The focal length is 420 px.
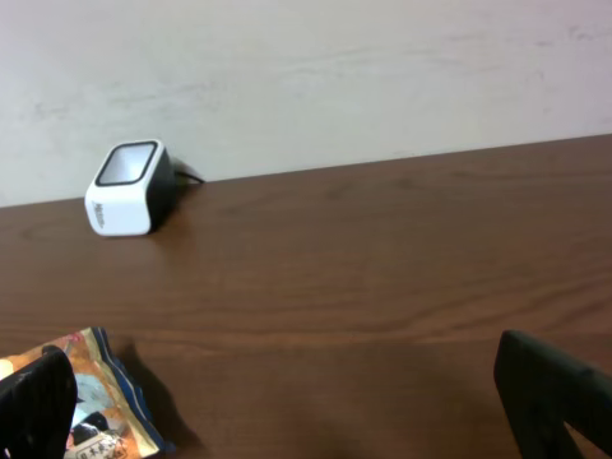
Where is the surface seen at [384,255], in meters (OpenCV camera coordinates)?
(0.075, 0.025, 0.409)

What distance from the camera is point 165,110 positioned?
568 millimetres

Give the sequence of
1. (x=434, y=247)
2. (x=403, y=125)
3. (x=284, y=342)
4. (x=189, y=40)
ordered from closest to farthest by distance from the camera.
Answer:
(x=284, y=342) → (x=434, y=247) → (x=189, y=40) → (x=403, y=125)

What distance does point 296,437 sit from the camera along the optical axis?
0.260 m

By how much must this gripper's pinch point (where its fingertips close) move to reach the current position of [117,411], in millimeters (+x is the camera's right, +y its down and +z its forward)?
(-105, 74, 143)

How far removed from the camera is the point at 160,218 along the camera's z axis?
1.739 ft

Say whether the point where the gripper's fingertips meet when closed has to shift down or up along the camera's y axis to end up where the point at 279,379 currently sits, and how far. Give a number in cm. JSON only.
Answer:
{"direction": "down", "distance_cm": 7.4}

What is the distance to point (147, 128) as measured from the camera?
22.93 inches

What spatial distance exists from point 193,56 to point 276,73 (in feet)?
0.364

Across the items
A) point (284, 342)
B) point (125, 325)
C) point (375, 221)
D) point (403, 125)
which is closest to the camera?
point (284, 342)

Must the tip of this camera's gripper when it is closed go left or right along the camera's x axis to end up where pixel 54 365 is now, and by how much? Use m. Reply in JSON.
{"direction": "left", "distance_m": 0.047}

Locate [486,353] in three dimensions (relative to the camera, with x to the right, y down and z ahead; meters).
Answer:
(0.125, 0.087, 0.297)

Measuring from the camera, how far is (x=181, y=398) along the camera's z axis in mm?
295

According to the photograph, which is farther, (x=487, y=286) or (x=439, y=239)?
(x=439, y=239)

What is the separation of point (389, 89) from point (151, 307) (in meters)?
0.397

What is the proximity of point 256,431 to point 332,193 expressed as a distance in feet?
1.082

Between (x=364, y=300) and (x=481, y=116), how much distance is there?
0.343 meters

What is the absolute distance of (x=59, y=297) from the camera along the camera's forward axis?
0.418 meters

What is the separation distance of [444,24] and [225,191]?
0.350 meters

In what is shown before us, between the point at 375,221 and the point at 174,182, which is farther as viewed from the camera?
the point at 174,182

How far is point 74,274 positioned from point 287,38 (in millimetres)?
384

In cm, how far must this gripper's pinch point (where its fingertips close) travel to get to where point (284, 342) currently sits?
24.1

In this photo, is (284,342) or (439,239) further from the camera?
(439,239)

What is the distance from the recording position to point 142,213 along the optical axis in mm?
491

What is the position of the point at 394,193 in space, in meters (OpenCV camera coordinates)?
(0.107, -0.044, 0.513)

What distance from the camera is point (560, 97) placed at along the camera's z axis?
1.798 feet

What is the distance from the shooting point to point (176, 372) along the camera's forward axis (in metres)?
0.315
